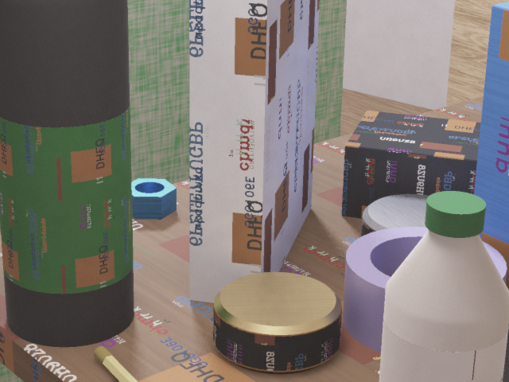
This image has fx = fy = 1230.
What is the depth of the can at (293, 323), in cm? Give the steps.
Real size: about 8.3 cm
Edge pixels: (213, 323), (340, 323)
Size in pixels = 340 - 213 = 127 px
Distance = focal length * real size / size in pixels = 1230 * 8.3 / 127 = 80.4 cm
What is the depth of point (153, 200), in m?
1.007
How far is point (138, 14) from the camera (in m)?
1.365
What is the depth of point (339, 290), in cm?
90.3
